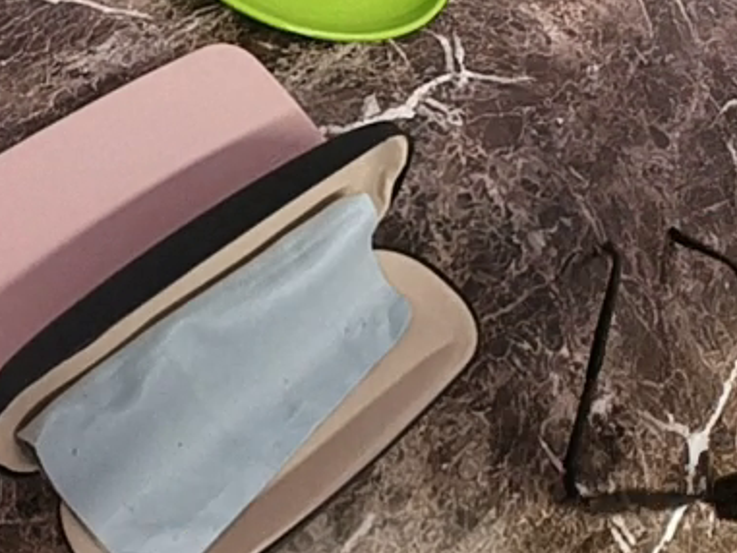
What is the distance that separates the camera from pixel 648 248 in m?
0.327

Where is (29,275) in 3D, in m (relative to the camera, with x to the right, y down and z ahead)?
(-0.100, 0.000, 0.180)

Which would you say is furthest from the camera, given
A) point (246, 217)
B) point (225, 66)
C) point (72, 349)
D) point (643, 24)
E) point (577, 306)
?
point (643, 24)

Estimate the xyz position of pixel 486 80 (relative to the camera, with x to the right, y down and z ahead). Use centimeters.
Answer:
(6.0, -9.8, 32.2)

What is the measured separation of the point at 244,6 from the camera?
258 millimetres

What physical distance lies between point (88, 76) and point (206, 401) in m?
0.140

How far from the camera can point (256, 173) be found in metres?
0.220

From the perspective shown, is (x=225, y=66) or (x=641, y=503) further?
(x=641, y=503)

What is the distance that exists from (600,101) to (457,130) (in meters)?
0.108

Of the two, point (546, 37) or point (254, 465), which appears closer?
point (254, 465)

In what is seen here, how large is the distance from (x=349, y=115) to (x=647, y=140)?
187mm

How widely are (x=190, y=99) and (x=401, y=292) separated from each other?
10.5 centimetres

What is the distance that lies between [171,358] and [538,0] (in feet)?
0.998

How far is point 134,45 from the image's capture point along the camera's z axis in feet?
0.831

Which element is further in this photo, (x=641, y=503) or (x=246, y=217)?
(x=641, y=503)

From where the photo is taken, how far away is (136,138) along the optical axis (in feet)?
0.678

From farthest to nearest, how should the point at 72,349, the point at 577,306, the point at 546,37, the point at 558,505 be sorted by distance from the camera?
the point at 546,37 → the point at 577,306 → the point at 558,505 → the point at 72,349

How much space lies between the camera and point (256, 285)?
20.5cm

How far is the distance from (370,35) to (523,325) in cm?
14.2

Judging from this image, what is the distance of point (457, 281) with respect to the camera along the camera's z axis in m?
0.274

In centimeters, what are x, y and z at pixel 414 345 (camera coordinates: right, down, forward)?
(1.7, 2.5, 24.3)

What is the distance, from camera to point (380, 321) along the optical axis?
0.245m

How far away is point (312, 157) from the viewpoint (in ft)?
0.603
